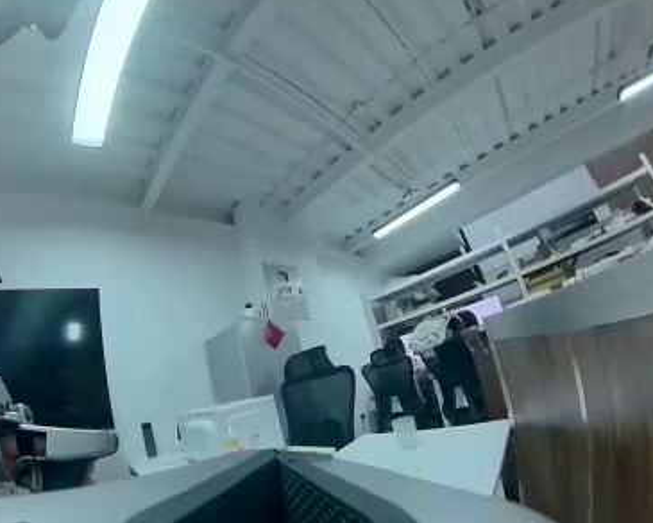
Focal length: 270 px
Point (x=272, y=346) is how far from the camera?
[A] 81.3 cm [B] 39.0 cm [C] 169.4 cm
C
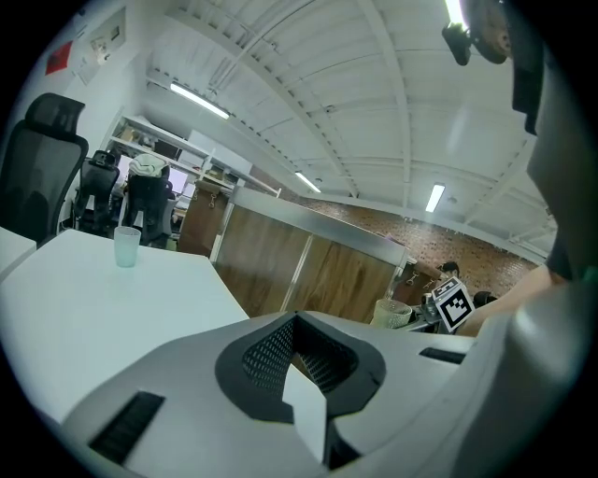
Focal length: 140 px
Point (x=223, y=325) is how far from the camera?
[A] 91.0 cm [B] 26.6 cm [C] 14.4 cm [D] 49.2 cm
B
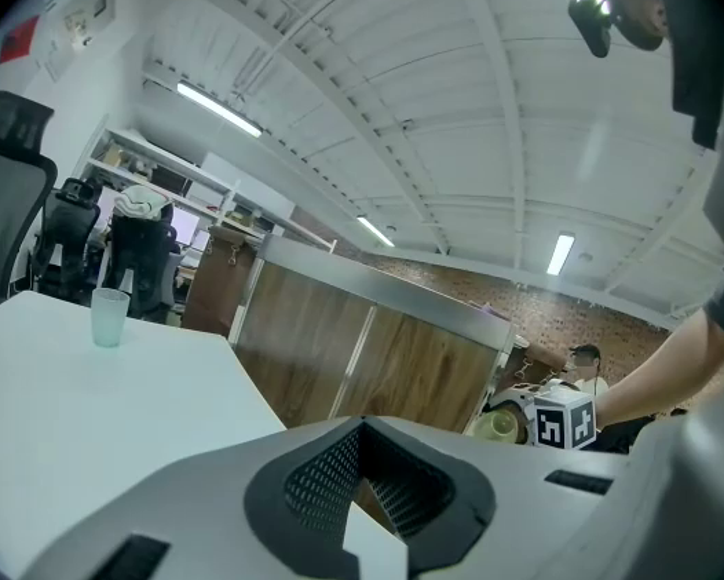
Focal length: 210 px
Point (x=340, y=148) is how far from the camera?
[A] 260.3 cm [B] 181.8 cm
A
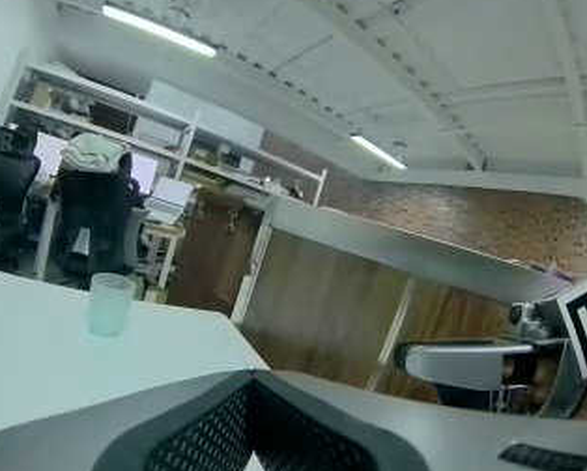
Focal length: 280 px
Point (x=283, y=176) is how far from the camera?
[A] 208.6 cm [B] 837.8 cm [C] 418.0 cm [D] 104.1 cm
C
